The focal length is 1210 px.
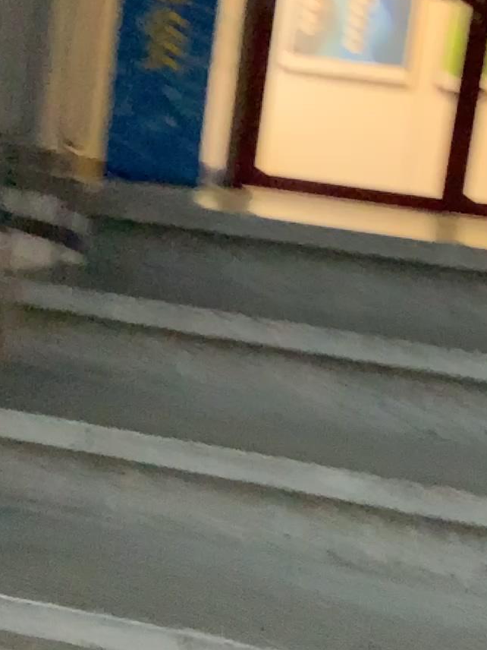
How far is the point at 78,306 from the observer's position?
7.12 ft

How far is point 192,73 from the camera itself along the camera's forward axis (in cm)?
418

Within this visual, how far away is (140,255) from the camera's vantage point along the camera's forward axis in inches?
95.0

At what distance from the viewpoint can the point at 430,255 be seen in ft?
7.95

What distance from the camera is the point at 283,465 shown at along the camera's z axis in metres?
1.81

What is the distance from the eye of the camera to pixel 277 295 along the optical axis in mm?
2308

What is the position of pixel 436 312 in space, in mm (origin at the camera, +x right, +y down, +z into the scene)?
(355, -23, 2226)

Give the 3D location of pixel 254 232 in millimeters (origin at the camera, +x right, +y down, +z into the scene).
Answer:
(23, -188, 2474)

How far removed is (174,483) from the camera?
186cm

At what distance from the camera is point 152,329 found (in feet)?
7.10

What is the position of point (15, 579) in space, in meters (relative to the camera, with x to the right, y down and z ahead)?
(-0.31, 0.35, 1.66)

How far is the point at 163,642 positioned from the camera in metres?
1.50
